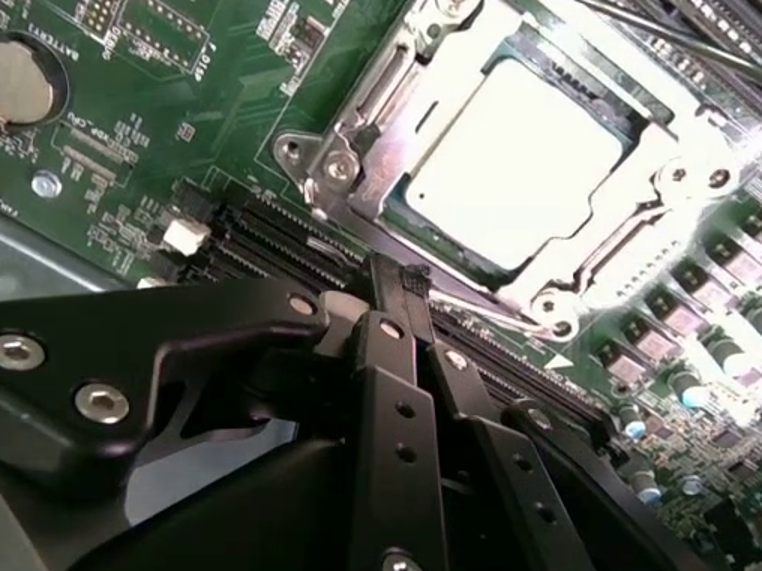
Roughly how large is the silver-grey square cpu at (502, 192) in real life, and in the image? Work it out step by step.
True size ≈ 4.1 cm
Opposite edges: (465, 243), (570, 101)
Apparent size = √((570 − 465)² + (243 − 101)²) = 177 px
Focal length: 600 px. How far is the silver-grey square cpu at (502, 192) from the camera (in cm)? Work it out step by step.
Depth = focal length × true size ÷ apparent size = 600 × 4.1 ÷ 177 = 13.9 cm
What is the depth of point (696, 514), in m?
0.216
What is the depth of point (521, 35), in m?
0.132
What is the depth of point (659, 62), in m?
0.136
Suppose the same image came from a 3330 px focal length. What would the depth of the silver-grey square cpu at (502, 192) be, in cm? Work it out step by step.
Depth = focal length × true size ÷ apparent size = 3330 × 4.1 ÷ 177 = 77.1 cm
